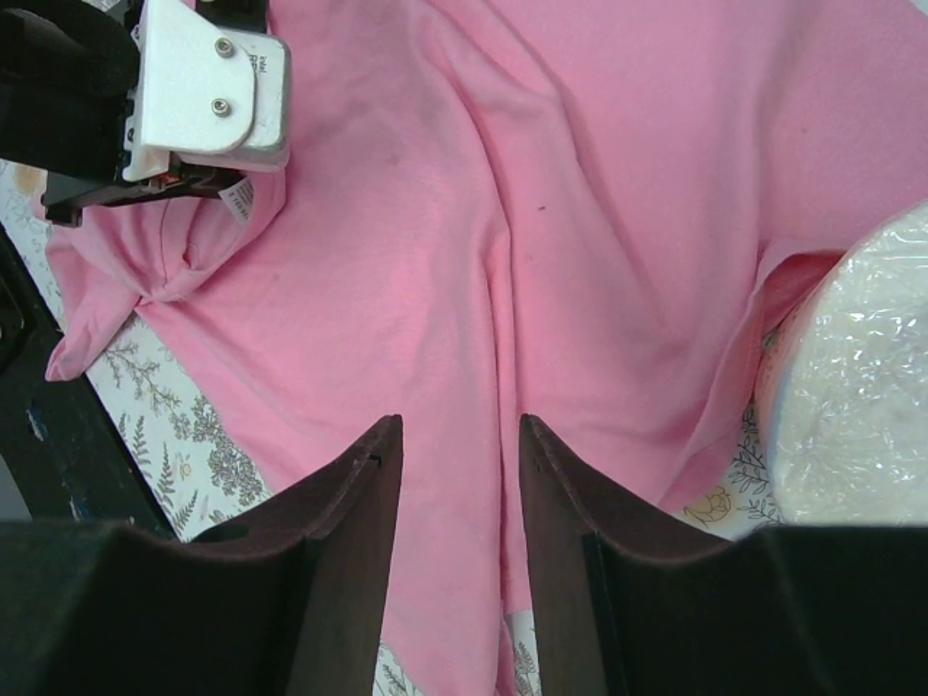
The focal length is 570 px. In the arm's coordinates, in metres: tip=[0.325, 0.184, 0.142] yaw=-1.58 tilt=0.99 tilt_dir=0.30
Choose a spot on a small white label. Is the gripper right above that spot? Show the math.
Small white label: pixel (239, 195)
Spot straight below the gripper: (577, 407)
Offset right in the image ≈ -0.178 m
Offset up in the image ≈ 0.114 m
Image right, in the arm's axes = (cos(yaw), sin(yaw)) = (cos(-1.58), sin(-1.58)) = (-0.009, -1.000)
Image up, in the arm's axes = (-sin(yaw), cos(yaw)) = (1.000, -0.009)
Move = offset right × image right + offset up × image up = -0.178 × (-0.009, -1.000) + 0.114 × (1.000, -0.009) = (0.116, 0.177) m
Target = tip + move = (0.325, 0.184) + (0.116, 0.177) = (0.441, 0.361) m
Distance to move = √(0.116² + 0.177²) = 0.212 m
Lined up (within 0.02 m)? 0.212 ≥ 0.02, so no
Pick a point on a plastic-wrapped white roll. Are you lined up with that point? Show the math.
Plastic-wrapped white roll: pixel (843, 383)
Spot straight below the gripper: (577, 407)
Offset right in the image ≈ 0.089 m
Offset up in the image ≈ 0.012 m
Image right, in the arm's axes = (cos(yaw), sin(yaw)) = (cos(-1.58), sin(-1.58)) = (-0.009, -1.000)
Image up, in the arm's axes = (-sin(yaw), cos(yaw)) = (1.000, -0.009)
Move = offset right × image right + offset up × image up = 0.089 × (-0.009, -1.000) + 0.012 × (1.000, -0.009) = (0.011, -0.089) m
Target = tip + move = (0.325, 0.184) + (0.011, -0.089) = (0.336, 0.095) m
Distance to move = √(0.011² + (-0.089)²) = 0.090 m
Lined up (within 0.02 m)? 0.090 ≥ 0.02, so no
